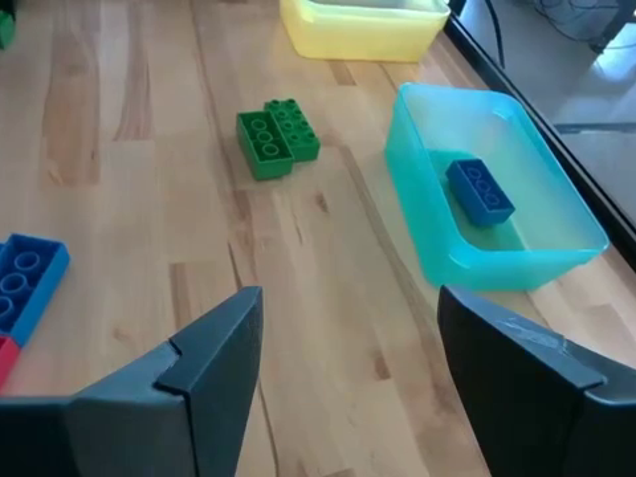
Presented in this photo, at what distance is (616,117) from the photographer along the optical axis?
7.787 feet

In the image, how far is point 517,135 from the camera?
0.40m

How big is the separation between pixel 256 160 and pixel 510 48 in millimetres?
2824

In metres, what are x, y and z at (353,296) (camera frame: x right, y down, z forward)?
(0.026, 0.042, 0.318)

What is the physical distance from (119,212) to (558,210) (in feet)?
1.13

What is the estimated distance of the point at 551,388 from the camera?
0.214 feet

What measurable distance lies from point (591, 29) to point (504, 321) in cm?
376.1

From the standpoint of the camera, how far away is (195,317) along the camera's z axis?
0.28 m

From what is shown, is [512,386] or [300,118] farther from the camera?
[300,118]

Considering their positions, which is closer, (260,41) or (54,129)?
(54,129)

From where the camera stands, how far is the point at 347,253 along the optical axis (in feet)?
1.11

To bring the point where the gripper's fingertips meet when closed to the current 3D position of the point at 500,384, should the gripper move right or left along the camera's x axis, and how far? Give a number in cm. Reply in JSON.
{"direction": "right", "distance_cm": 2.2}

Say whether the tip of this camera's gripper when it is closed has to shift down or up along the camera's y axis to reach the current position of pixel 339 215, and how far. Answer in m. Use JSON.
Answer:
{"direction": "up", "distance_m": 0.037}

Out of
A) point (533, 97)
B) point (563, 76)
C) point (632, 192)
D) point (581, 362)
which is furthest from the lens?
point (563, 76)

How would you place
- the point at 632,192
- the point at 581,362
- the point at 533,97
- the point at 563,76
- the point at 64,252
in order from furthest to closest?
the point at 563,76
the point at 533,97
the point at 632,192
the point at 64,252
the point at 581,362

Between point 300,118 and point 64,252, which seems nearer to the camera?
point 64,252

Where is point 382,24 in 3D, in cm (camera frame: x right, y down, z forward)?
(7.2, -24.0, 48.0)

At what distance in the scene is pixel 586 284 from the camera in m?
0.37

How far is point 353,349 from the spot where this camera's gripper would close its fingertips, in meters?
0.19

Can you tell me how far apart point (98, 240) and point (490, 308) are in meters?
0.28

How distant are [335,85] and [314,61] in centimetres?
4.7

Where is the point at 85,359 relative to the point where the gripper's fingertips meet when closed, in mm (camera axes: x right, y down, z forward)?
(-147, 53, 143)

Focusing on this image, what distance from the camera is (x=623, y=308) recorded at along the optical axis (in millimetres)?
364

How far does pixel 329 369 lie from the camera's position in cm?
28.0

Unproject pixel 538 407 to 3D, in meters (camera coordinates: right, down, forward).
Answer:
(0.035, 0.027, 0.068)

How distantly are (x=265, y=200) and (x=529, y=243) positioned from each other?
0.23 m

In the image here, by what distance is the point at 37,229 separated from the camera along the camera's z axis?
0.973ft
